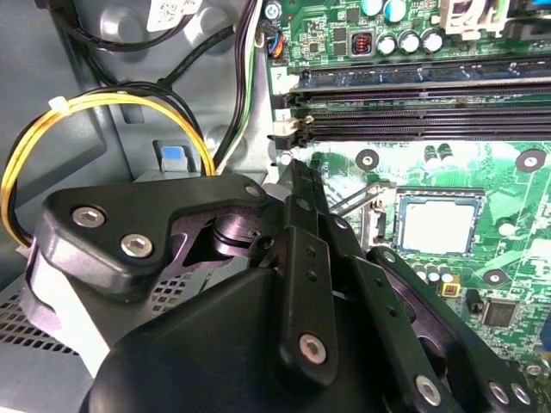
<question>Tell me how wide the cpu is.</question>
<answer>Approx. 0.039 m.</answer>
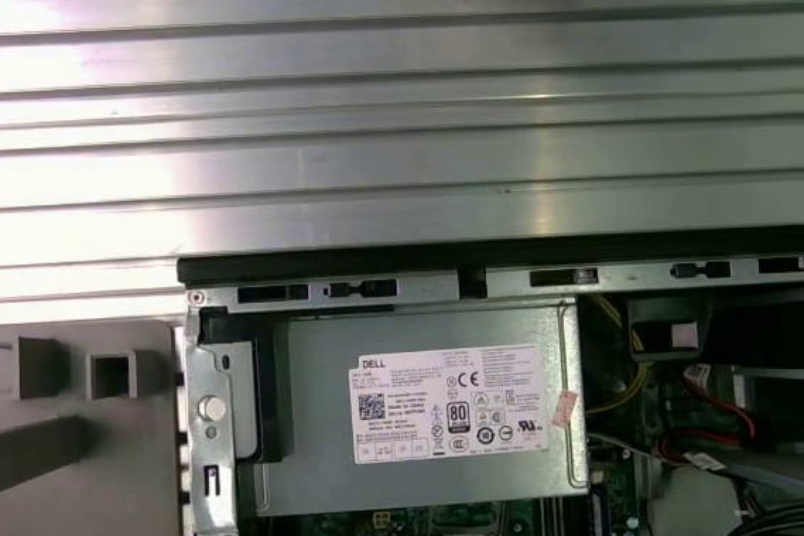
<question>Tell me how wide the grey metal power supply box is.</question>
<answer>Approx. 0.077 m.</answer>
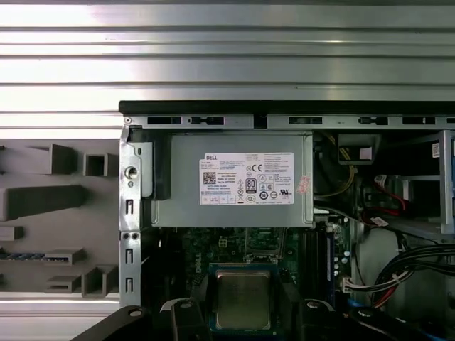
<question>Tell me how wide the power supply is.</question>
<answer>Approx. 0.077 m.</answer>
